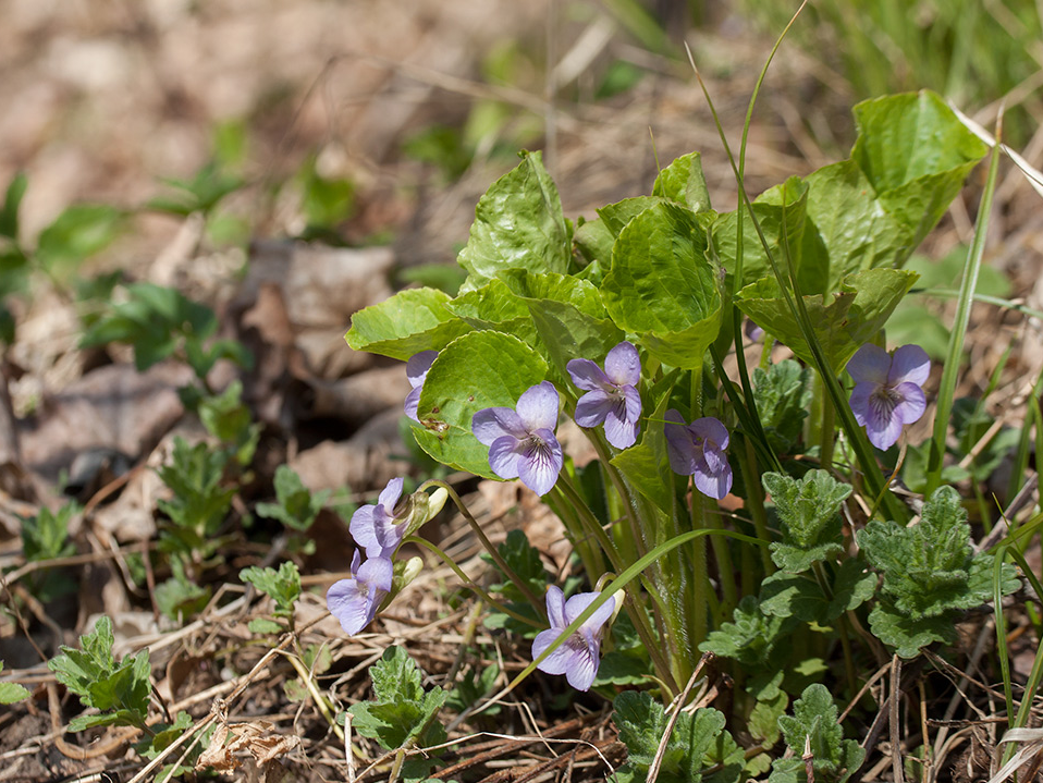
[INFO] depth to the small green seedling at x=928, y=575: 275 mm.
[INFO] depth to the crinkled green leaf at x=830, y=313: 265 mm.
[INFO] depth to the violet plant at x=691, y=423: 271 mm.
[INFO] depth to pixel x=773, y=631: 292 mm.
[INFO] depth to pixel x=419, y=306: 286 mm.
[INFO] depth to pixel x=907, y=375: 278 mm.
